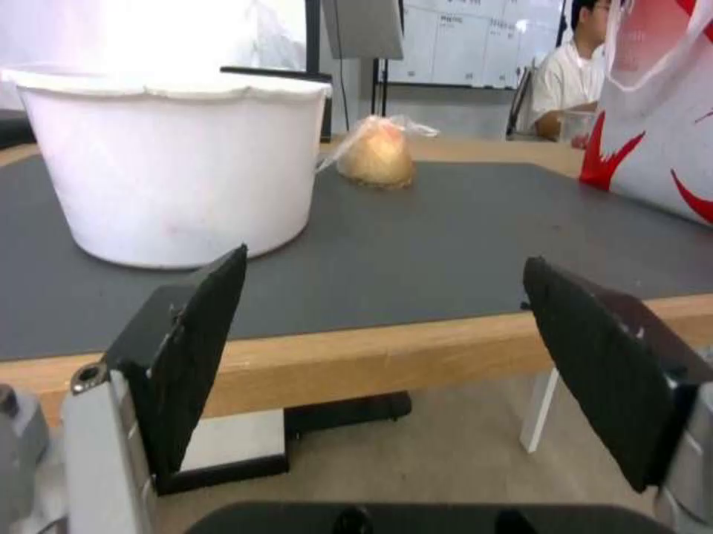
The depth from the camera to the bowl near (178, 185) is 239 mm.
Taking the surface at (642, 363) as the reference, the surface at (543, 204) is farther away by 387 mm.
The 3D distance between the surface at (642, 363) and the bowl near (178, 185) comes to 248 mm.
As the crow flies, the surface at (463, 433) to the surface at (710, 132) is 1042 mm.
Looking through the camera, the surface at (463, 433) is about 1269 mm away.
